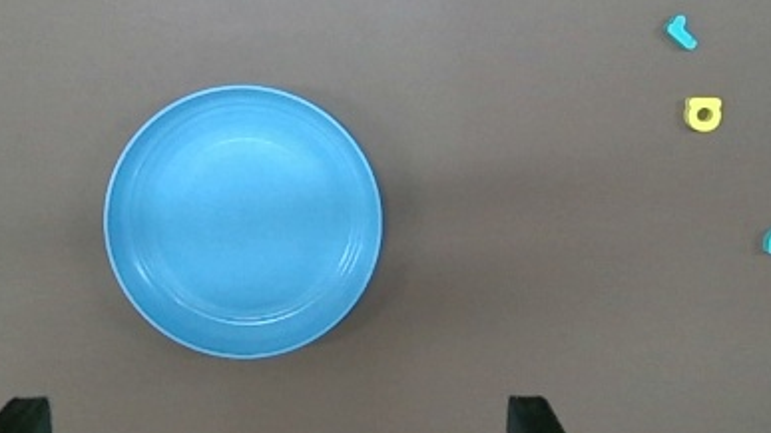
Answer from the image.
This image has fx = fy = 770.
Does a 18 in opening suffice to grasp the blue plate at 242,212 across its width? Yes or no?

yes

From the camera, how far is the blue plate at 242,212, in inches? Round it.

~22 in

